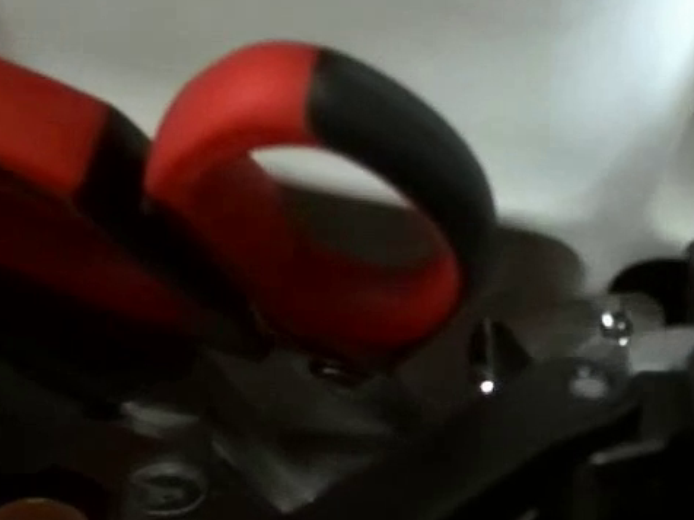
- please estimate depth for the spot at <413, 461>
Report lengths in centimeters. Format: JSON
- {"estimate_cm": 10.7}
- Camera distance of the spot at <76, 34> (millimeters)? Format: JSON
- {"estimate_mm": 156}
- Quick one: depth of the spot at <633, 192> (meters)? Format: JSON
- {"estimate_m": 0.151}
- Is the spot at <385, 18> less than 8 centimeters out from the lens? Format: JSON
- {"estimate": false}
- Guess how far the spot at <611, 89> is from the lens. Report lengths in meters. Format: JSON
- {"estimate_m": 0.147}
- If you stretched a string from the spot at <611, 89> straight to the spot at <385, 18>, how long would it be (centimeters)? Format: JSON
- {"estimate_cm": 3.6}
